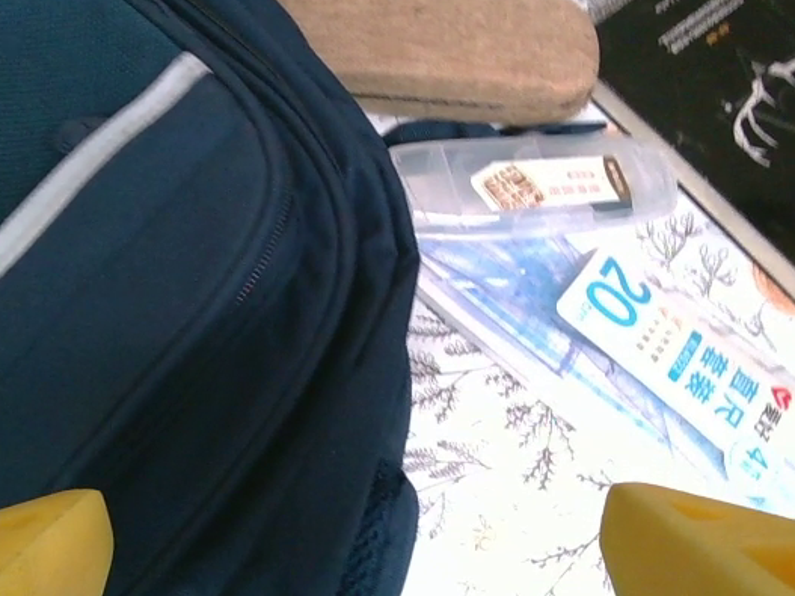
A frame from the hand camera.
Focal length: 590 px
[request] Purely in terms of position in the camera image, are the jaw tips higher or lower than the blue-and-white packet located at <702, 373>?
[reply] lower
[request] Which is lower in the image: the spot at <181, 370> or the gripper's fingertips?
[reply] the gripper's fingertips
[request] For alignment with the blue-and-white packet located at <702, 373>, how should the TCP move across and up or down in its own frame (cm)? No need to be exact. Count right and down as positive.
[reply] 15, 7
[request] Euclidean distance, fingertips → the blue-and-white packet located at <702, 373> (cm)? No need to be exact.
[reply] 22
